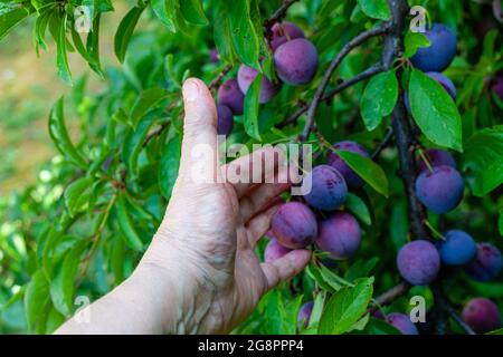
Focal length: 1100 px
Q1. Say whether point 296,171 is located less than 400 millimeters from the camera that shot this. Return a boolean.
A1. False

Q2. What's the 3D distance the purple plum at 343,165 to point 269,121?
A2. 82 millimeters.

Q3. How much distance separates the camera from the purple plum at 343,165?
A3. 733 millimeters.

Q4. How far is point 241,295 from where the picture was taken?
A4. 709 millimeters.

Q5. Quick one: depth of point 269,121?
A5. 791 millimeters.

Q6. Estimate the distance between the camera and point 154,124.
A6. 822 millimeters.

